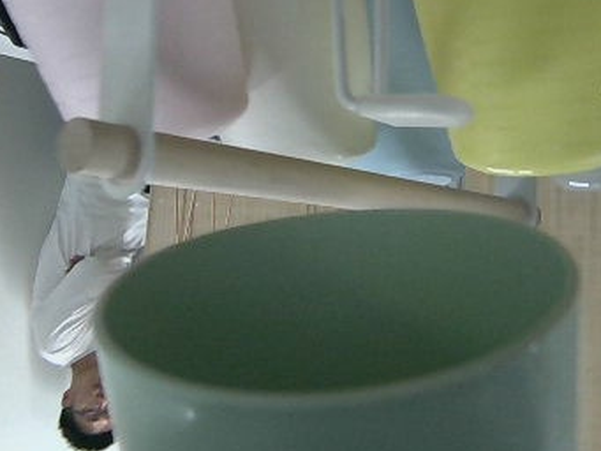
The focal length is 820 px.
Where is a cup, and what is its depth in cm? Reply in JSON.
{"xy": [333, 370], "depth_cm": 17.3}
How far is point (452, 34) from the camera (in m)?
0.238
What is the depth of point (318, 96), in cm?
27.9
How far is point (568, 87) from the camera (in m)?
0.230
